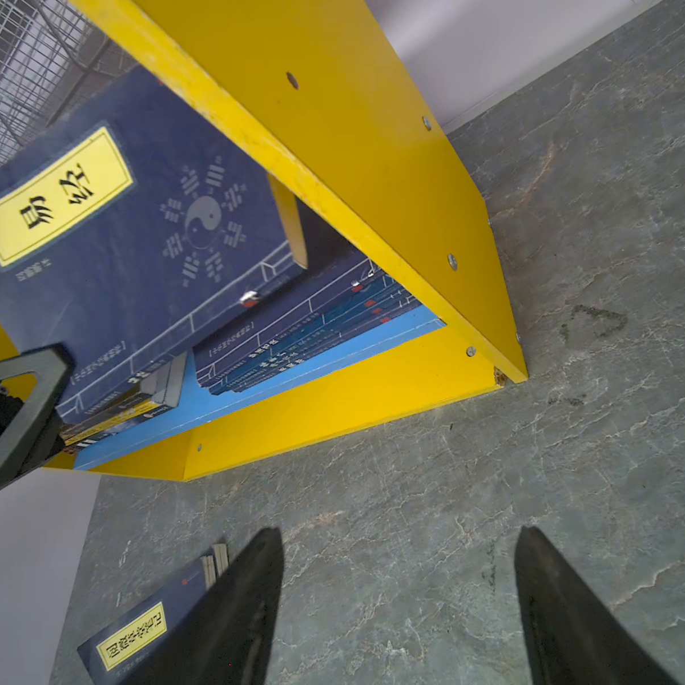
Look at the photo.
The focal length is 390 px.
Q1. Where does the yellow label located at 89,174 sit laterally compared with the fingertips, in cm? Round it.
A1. left: 16

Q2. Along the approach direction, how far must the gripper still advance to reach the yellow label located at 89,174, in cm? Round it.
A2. 15

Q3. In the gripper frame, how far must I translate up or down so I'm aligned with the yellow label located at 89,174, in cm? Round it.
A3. up: 7

